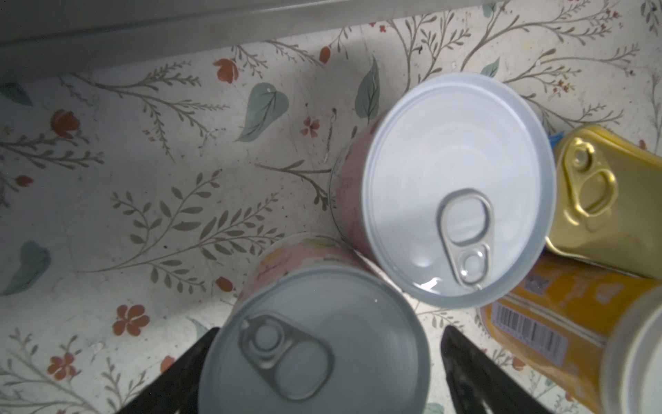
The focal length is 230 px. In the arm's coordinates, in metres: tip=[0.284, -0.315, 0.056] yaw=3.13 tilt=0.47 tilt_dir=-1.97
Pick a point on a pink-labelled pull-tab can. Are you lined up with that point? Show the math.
Pink-labelled pull-tab can: at (322, 361)
Going straight down, the gripper lands at: (329, 341)
Error right in the picture ≈ -0.006 m
Error up in the picture ≈ 0.004 m
Picture right, in the arm's axes = (cos(yaw), sin(yaw)) = (cos(3.13), sin(3.13)) = (-1.000, 0.012)
Picture up, in the arm's axes = (-sin(yaw), cos(yaw)) = (-0.012, -1.000)
Move = error right * picture right + error up * picture up = -0.006 * (-1.000, 0.012) + 0.004 * (-0.012, -1.000) = (0.006, -0.004) m
Goal = tip + move = (0.284, -0.315) + (0.006, -0.004) = (0.290, -0.319) m
Distance to move = sqrt(0.006^2 + (-0.004)^2) = 0.007 m
Lined up (within 0.02 m)? 0.007 < 0.02, so yes
